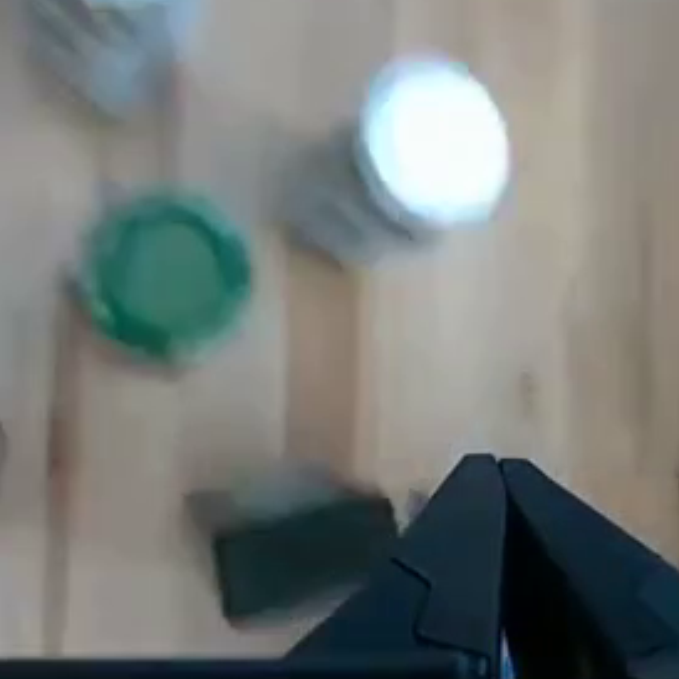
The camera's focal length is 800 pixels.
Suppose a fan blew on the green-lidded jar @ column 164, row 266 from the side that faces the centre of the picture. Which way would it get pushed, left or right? Left
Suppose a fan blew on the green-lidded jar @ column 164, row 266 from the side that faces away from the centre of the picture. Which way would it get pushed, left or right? Right
